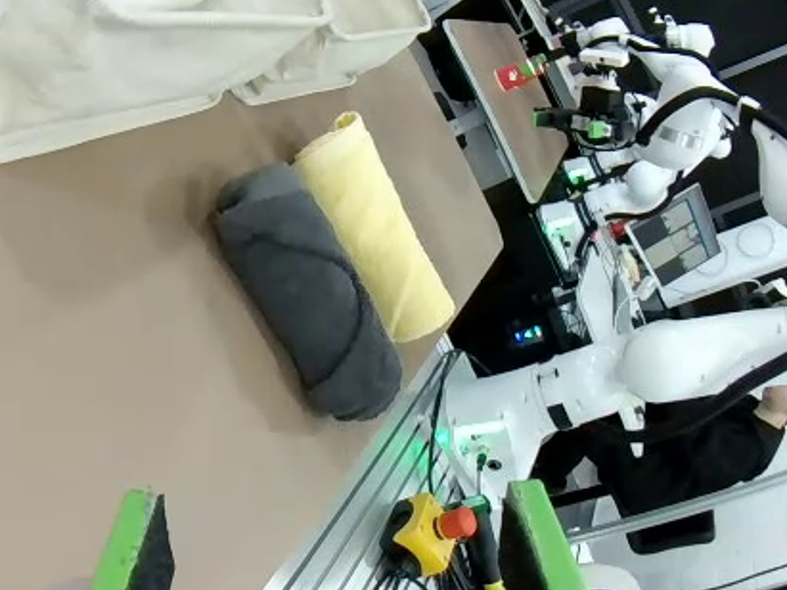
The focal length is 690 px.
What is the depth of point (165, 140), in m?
0.513
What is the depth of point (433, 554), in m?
0.804
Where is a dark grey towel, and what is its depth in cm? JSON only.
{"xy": [292, 263], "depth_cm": 49.9}
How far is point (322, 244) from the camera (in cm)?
50.6
